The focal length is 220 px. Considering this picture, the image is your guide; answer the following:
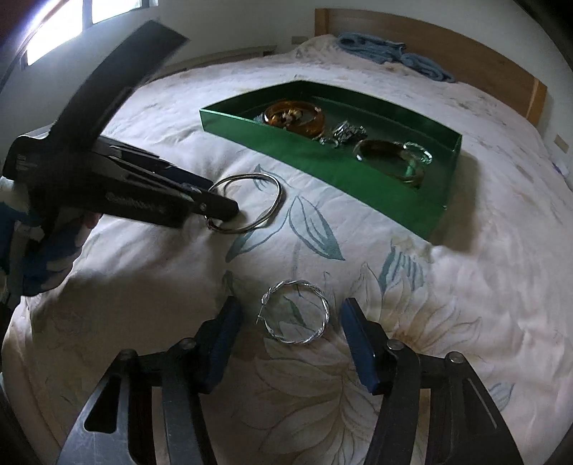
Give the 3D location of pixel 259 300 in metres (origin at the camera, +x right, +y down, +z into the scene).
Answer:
(-0.018, 0.031, 0.117)

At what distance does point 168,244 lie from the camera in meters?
0.141

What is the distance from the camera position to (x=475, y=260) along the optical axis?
0.126 meters

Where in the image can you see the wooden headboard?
[465, 47]

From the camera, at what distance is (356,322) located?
0.296 ft

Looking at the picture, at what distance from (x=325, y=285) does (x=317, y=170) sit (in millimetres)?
101

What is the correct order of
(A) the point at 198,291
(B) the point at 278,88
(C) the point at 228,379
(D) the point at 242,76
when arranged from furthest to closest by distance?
(D) the point at 242,76, (B) the point at 278,88, (A) the point at 198,291, (C) the point at 228,379

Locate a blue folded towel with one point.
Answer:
(394, 53)

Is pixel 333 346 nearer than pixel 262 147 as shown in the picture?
Yes

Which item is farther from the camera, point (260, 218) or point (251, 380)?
point (260, 218)

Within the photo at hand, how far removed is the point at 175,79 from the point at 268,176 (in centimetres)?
85.3

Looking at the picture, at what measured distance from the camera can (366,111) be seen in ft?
0.984

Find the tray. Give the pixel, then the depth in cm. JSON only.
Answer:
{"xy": [379, 189], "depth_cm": 14.7}

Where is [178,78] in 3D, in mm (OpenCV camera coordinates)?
(-454, -664, 614)

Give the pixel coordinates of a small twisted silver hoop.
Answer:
[324,311]

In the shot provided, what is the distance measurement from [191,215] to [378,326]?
0.148m

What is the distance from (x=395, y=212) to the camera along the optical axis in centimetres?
14.7

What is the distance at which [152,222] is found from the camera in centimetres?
9.9

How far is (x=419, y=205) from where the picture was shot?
130mm

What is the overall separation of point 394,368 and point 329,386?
0.039 m

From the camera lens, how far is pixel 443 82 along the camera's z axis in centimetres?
76.1
